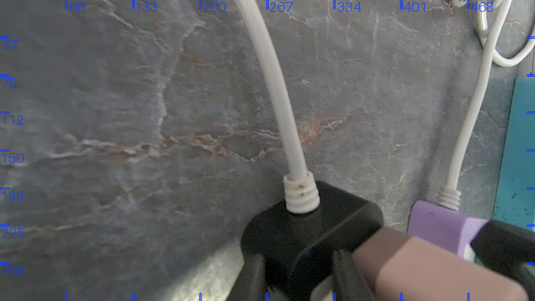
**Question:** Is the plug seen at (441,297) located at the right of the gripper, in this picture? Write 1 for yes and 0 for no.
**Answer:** 1

